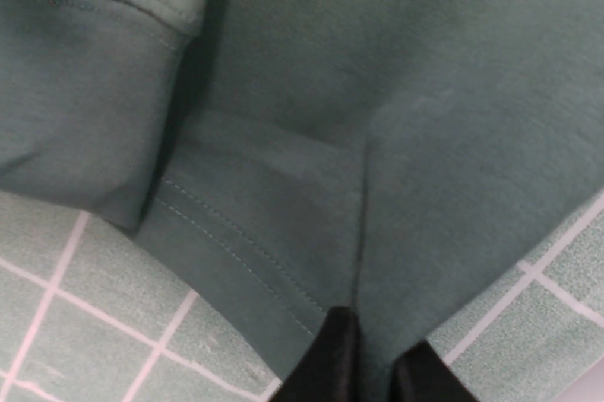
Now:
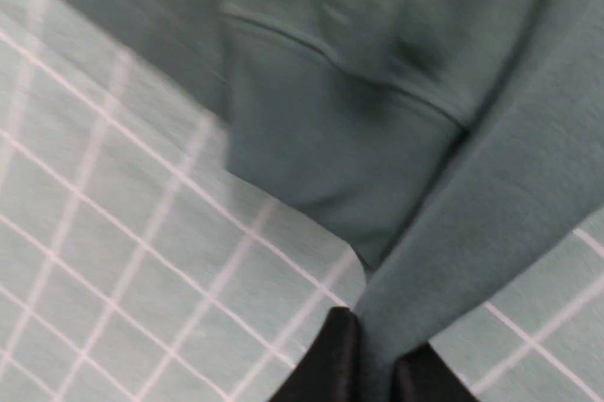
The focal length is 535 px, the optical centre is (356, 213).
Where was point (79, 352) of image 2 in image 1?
out of view
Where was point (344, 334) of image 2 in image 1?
on the gripper
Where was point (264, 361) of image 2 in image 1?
[6, 401]
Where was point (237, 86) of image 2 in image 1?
out of view
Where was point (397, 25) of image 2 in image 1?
out of view
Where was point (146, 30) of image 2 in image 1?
out of view
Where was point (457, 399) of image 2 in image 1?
on the gripper
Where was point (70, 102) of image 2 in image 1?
out of view
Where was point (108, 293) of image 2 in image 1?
out of view
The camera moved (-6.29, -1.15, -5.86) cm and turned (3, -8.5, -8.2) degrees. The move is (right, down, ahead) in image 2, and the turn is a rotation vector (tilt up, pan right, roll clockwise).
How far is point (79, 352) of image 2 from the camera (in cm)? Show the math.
In image 1: out of view, so can't triangulate
Estimated depth ~ 31.0 cm
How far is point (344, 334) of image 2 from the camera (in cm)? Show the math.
In image 1: it moves with the camera, so can't triangulate
Estimated depth ~ 10.0 cm
